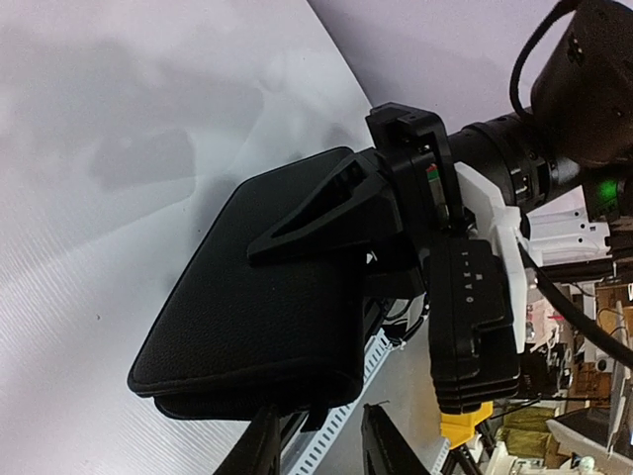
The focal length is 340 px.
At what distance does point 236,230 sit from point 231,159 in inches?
7.92

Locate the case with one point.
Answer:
[247,306]

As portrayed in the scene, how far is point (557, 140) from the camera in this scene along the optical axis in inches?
4.79

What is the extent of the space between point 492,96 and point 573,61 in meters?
0.496

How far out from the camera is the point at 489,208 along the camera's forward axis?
0.113 meters

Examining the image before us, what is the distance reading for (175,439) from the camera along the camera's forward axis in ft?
0.932

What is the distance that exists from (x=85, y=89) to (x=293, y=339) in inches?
12.81

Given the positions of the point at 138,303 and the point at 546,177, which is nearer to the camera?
the point at 546,177

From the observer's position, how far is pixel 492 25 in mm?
418

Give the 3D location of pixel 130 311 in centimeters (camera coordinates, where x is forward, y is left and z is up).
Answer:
(28.1, 16.5, -6.7)

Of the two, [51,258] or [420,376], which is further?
[420,376]

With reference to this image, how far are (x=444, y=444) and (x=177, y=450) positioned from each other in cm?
59.9

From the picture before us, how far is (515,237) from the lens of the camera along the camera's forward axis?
0.321 ft

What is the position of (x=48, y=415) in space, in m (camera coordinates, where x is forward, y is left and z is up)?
(0.209, 0.228, -0.154)

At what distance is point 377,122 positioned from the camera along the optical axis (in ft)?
0.486

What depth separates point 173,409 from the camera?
119 millimetres

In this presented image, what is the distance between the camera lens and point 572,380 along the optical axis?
2.959 m

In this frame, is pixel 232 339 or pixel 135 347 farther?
pixel 135 347
